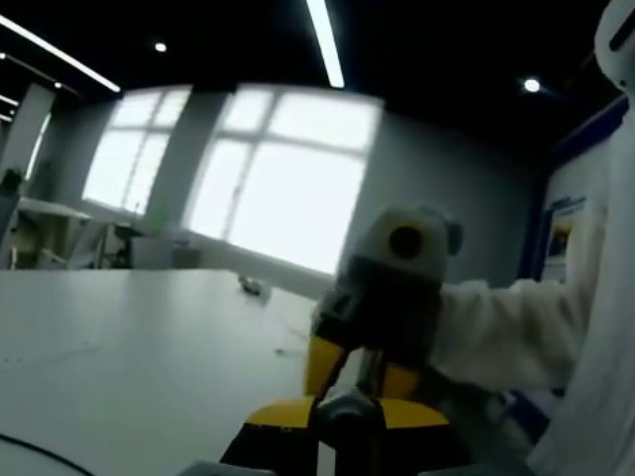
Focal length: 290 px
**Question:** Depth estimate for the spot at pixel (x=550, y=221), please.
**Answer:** The depth is 1707 mm.

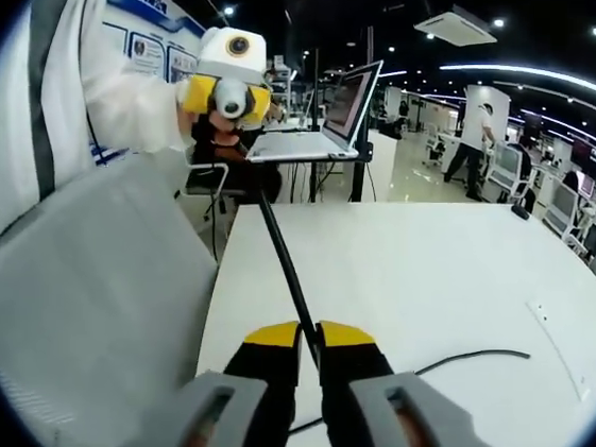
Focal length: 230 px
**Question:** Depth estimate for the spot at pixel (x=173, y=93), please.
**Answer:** The depth is 223 mm.

